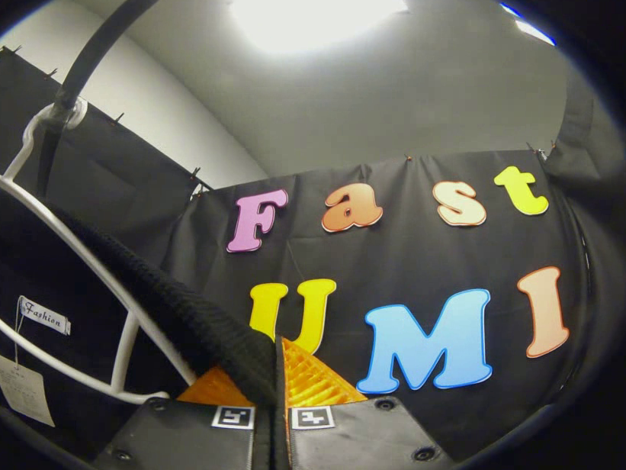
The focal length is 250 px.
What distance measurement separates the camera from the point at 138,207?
3.493 feet

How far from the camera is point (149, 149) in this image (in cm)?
111.4

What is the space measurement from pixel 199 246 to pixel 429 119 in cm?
213.2

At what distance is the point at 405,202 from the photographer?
2.666ft

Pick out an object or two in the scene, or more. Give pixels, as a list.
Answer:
- white hanger (33, 259)

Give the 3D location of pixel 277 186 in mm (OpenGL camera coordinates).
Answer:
(-163, 262, -1138)

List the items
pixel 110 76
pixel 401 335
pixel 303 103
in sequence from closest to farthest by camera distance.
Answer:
1. pixel 401 335
2. pixel 110 76
3. pixel 303 103

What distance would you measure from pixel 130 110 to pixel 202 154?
78.4 centimetres

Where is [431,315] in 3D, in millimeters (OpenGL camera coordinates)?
(323, -236, -565)

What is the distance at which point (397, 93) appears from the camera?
1.557 metres

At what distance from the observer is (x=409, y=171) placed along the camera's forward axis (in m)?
0.894

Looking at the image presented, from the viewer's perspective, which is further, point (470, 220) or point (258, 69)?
point (258, 69)

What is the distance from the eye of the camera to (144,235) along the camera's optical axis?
1.103 meters

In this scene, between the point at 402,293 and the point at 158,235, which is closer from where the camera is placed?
the point at 402,293

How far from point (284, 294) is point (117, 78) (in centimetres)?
171.0

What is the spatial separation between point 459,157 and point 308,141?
1749 millimetres

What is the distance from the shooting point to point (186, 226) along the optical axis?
4.127ft

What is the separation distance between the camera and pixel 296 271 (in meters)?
0.827
